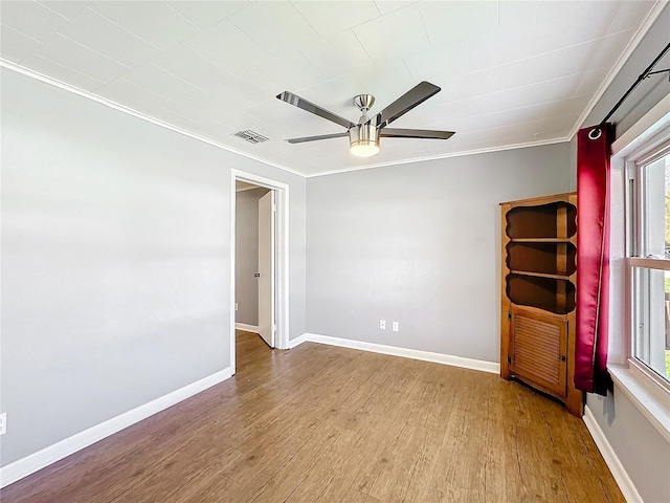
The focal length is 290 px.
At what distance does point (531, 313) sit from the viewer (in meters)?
2.80

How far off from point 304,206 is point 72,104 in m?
2.75

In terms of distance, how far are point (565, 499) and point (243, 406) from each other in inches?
90.3

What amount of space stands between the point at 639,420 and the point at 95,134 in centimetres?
376

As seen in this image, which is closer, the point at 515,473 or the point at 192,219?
the point at 515,473

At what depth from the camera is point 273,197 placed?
13.3ft

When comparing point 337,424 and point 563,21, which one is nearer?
point 563,21

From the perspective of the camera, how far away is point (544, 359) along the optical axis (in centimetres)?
264

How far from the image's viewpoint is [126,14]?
53.4 inches

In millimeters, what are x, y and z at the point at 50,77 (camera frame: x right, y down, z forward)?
(-1788, -1097, 1851)

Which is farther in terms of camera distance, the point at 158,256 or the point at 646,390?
the point at 158,256

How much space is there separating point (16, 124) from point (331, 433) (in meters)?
2.88

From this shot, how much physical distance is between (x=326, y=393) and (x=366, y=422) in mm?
580

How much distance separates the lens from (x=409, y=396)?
2756 millimetres

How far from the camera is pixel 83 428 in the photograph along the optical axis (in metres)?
2.05

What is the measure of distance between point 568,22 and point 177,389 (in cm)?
367

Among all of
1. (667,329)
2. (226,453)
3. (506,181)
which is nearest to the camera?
(667,329)

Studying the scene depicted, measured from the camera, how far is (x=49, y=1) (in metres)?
1.29

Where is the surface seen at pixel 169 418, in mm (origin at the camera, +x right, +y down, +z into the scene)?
(-1363, 1371, 2416)

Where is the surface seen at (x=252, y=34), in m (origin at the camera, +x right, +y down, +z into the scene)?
(-0.42, -1.10, 1.49)

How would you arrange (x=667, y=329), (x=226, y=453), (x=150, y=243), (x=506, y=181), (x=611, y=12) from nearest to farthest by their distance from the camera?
(x=611, y=12) < (x=667, y=329) < (x=226, y=453) < (x=150, y=243) < (x=506, y=181)

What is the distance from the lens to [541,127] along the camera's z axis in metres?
2.64

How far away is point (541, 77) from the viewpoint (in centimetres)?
185
